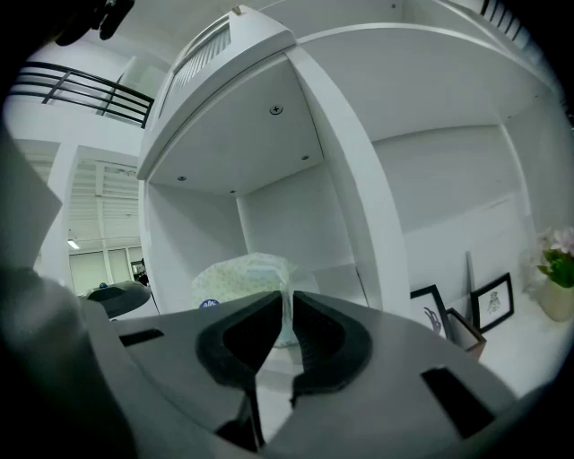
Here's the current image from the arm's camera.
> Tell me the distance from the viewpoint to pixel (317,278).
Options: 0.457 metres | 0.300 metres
0.300 metres
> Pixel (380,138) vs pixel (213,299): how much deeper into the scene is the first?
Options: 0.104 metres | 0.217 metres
0.104 metres
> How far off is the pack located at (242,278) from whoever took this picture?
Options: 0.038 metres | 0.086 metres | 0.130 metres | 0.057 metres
0.130 metres
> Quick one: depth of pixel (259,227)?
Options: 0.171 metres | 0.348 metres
0.348 metres
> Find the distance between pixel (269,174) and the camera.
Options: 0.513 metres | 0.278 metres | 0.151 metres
0.278 metres
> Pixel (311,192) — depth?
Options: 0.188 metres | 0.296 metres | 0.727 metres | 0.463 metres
0.296 metres
